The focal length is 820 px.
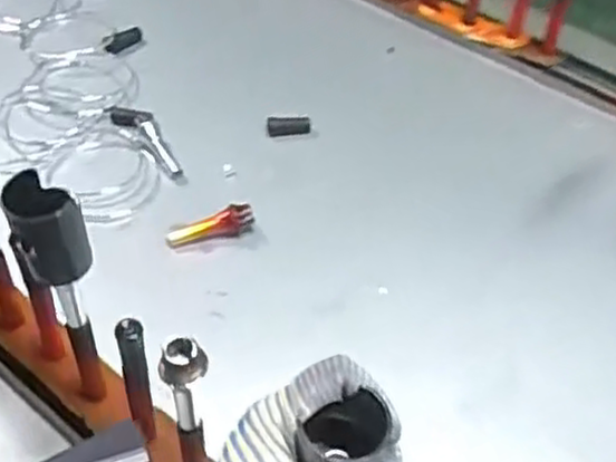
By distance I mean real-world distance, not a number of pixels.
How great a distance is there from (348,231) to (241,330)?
0.481 ft

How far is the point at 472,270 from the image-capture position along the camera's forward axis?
0.802m

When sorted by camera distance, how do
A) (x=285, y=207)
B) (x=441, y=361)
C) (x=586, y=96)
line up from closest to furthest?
(x=441, y=361), (x=285, y=207), (x=586, y=96)

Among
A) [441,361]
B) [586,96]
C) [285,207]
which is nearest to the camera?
[441,361]

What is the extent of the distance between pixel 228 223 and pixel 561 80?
17.82 inches

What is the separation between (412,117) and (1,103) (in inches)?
18.50

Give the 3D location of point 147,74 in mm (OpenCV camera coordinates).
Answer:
(-196, -192, 1000)

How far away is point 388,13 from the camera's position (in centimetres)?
105.8

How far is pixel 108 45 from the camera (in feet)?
3.260

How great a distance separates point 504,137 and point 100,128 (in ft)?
1.440

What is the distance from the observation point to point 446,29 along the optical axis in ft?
3.406

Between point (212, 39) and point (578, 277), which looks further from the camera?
point (212, 39)

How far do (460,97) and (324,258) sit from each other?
29.0 centimetres

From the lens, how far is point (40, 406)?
0.655 meters

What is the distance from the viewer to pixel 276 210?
824mm

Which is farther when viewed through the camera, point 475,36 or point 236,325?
point 475,36

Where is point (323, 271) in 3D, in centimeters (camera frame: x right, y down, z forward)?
(1.4, 3.8, 77.4)

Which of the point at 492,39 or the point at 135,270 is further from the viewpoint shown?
the point at 492,39

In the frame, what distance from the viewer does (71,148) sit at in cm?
87.3

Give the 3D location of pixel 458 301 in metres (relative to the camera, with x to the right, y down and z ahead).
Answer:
(0.140, 0.066, 0.779)

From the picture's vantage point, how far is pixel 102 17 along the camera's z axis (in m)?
1.067

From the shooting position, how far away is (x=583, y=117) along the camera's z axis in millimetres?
940

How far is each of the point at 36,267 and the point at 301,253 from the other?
325 millimetres
